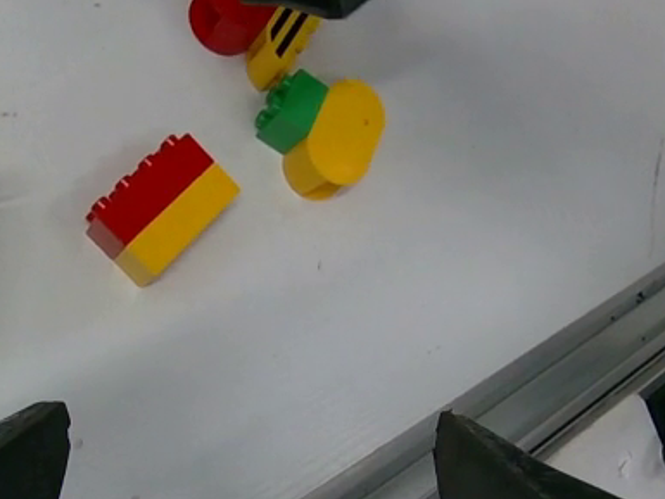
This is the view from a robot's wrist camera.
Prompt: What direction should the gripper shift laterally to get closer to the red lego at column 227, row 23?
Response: left

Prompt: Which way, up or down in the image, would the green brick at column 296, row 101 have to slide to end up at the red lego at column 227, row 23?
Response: up

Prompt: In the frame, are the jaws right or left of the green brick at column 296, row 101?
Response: left

